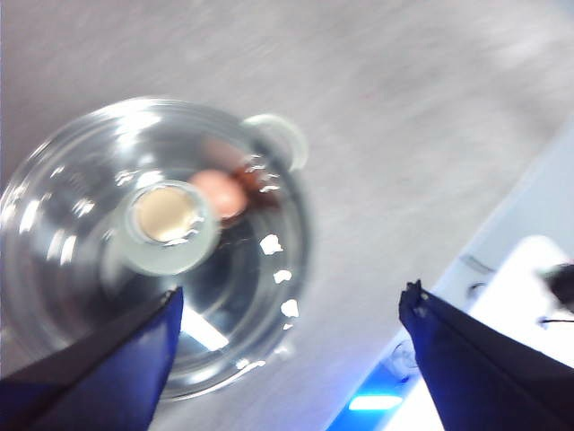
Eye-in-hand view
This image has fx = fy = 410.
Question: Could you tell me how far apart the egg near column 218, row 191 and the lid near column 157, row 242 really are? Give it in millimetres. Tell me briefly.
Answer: Estimated: 142 millimeters.

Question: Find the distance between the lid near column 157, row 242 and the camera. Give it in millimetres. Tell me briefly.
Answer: It's about 283 millimeters away.

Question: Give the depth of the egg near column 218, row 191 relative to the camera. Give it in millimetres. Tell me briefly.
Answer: It's roughly 417 millimeters from the lens.

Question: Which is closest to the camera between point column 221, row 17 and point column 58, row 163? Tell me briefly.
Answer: Pretty sure it's point column 58, row 163.

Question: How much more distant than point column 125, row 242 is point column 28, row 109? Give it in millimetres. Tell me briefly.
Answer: Roughly 178 millimeters.

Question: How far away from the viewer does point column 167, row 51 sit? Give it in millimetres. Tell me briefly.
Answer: It's about 533 millimeters away.

